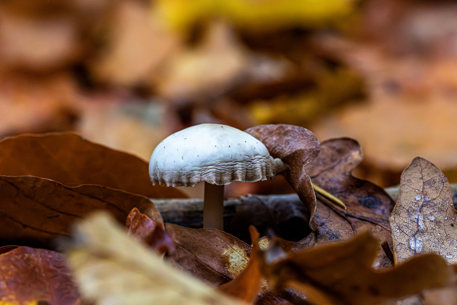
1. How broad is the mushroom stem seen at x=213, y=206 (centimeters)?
0.6 cm
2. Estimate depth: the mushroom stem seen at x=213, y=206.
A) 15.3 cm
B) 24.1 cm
A)
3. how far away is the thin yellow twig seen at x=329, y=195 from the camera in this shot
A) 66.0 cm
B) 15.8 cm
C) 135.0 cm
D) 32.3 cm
B)
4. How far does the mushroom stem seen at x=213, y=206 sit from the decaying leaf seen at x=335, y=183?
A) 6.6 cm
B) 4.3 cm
B)
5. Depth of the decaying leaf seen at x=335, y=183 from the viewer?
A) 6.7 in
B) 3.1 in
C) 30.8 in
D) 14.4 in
A)
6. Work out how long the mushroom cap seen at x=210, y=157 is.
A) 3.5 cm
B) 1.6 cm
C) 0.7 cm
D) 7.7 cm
A)
